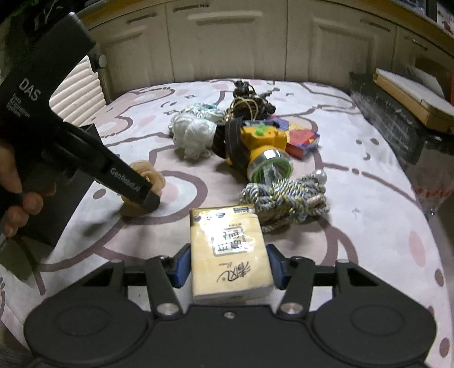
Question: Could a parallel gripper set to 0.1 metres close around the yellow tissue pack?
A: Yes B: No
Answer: A

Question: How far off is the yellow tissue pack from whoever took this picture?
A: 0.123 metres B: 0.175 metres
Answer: A

